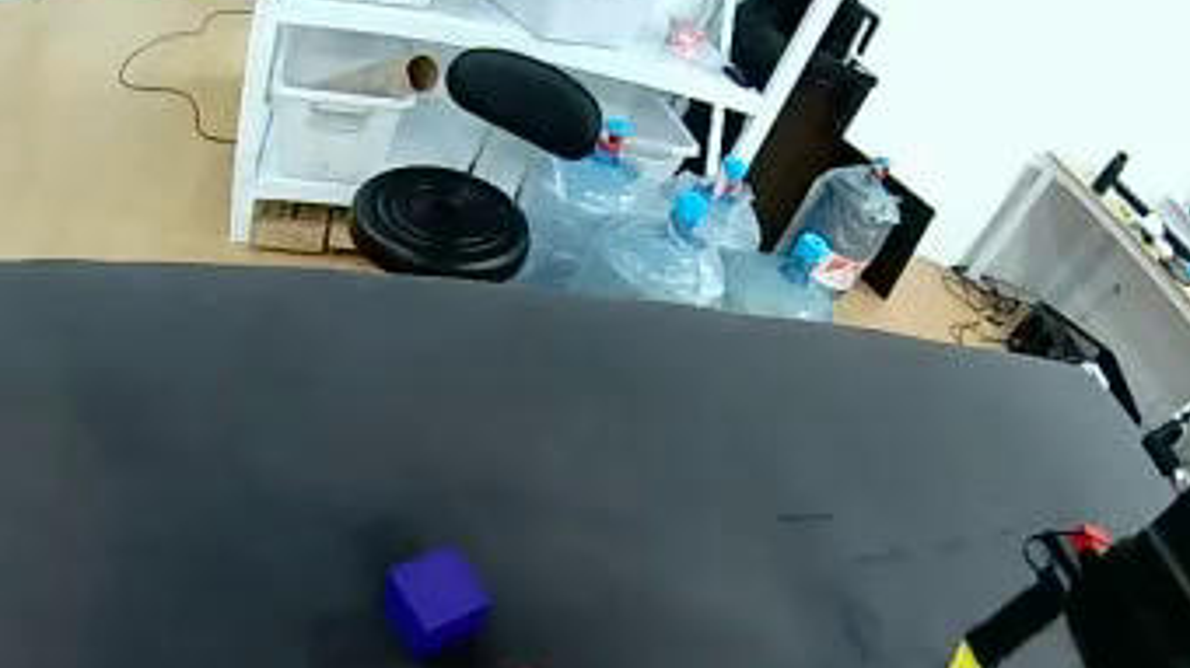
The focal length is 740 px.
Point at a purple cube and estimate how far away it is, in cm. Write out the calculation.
Position in the image: (435, 596)
Edge pixels: (414, 556), (456, 640)
Size in the image = √((456 - 414)² + (640 - 556)²) = 94 px
Physical size ≈ 3.7 cm
Depth = focal length × physical size / size in the image = 740 × 3.7 / 94 = 29.1 cm
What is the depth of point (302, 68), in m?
1.27
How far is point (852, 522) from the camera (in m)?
0.44
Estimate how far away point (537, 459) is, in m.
0.37
